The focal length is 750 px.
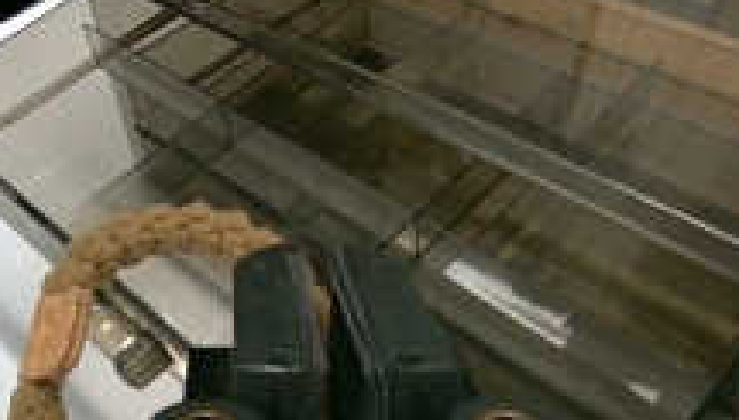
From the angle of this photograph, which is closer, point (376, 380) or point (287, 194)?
point (376, 380)

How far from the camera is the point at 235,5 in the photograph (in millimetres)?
292

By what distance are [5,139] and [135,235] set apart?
146mm

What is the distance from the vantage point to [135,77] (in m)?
0.251

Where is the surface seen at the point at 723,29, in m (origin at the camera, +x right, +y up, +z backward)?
(0.108, 0.056, -0.256)

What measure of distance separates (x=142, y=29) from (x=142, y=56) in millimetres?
18

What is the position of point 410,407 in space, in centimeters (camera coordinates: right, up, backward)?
(0.4, -2.0, -7.6)

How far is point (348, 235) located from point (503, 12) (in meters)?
0.124

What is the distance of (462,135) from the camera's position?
0.181 m

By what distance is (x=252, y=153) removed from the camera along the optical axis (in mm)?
225

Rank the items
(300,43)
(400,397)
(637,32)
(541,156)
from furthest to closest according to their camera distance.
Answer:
1. (637,32)
2. (300,43)
3. (541,156)
4. (400,397)

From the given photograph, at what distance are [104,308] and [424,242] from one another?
0.084 metres

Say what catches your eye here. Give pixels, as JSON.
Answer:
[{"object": "smoked organiser", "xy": [486, 125]}]

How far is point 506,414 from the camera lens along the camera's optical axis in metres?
0.073

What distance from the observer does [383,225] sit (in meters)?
0.204

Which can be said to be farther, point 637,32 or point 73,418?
point 637,32

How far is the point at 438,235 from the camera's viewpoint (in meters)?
0.201

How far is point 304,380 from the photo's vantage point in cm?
7.7
